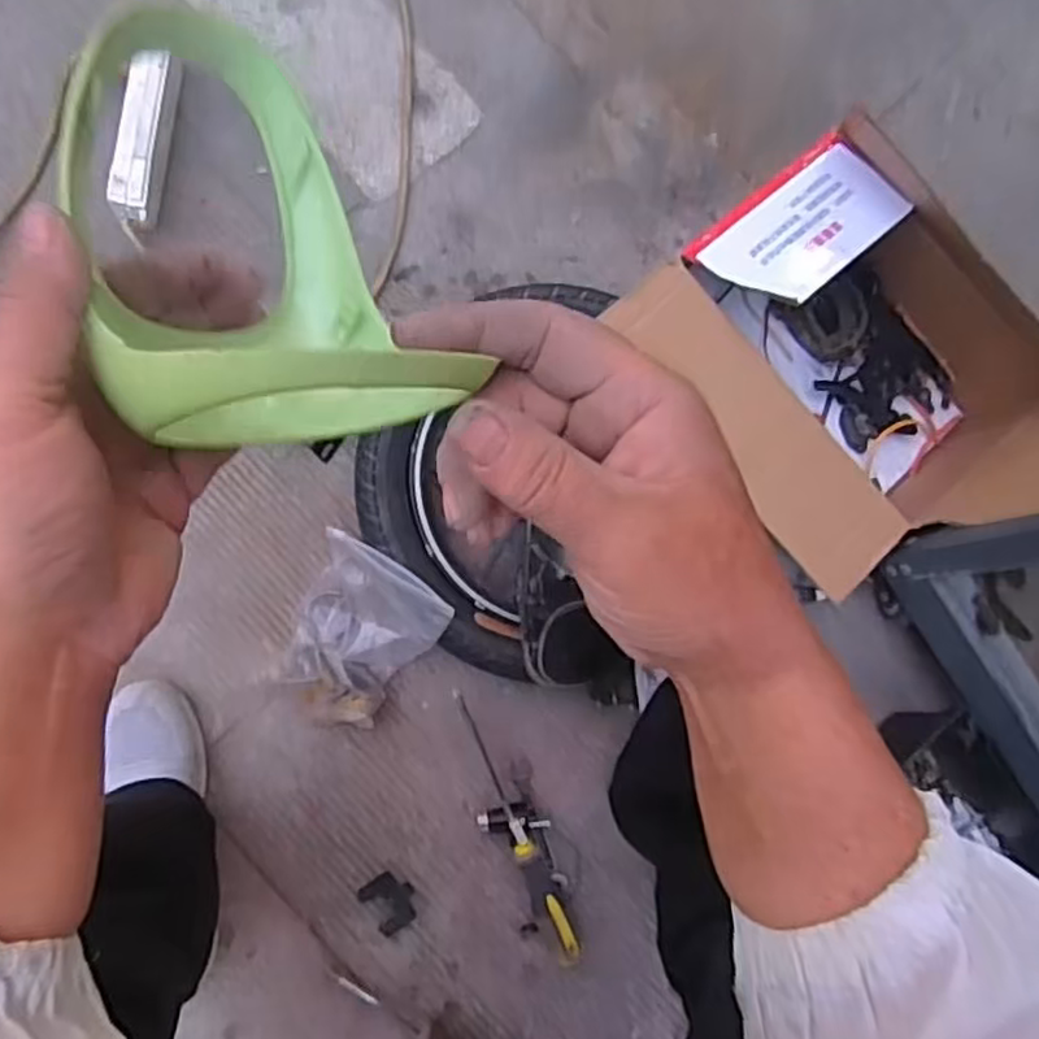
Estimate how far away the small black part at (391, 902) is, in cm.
75.3
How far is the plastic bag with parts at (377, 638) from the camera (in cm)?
74.9
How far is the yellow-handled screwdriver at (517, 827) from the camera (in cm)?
76.3
